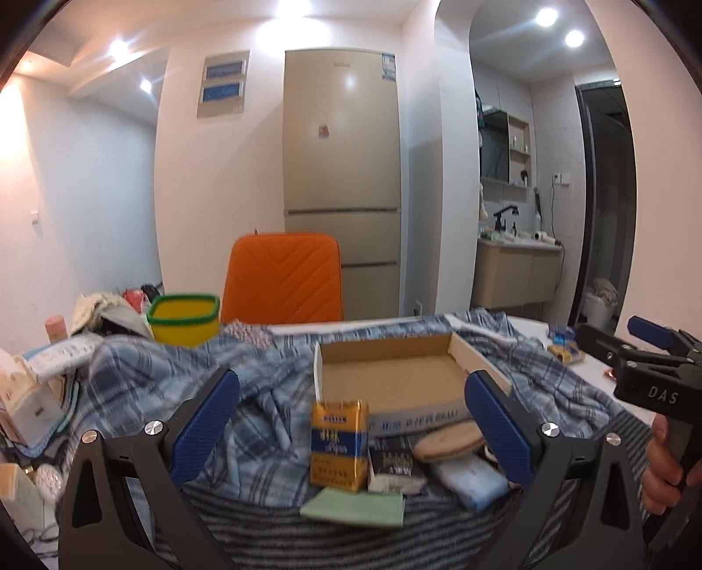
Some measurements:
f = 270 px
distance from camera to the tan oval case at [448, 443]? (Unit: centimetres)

Maybe 23.1 centimetres.

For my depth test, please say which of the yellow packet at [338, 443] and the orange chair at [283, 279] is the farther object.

That would be the orange chair.

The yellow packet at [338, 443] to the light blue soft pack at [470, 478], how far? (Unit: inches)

About 5.0 inches.

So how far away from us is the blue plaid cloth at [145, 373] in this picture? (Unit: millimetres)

The blue plaid cloth at [145, 373] sits about 170 millimetres away.

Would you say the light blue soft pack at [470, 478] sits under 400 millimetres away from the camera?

yep

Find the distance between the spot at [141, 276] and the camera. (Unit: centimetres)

Estimated at 254.7 centimetres.

